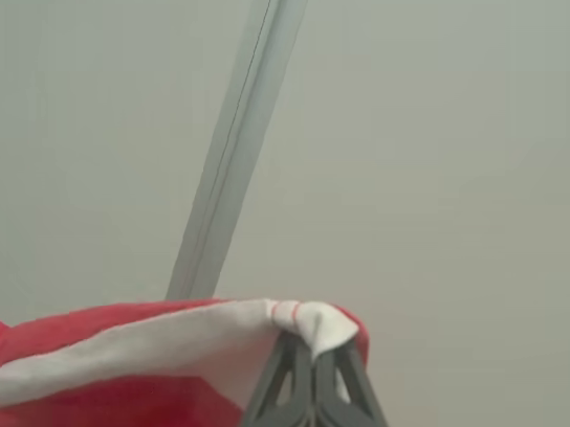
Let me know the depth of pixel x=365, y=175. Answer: about 587 mm
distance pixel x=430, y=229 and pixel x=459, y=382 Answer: about 169 mm
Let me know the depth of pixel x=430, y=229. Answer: about 561 mm
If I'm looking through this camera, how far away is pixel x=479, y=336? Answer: about 534 mm
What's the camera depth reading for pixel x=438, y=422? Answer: about 534 mm
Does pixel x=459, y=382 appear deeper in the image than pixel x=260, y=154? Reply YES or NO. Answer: NO
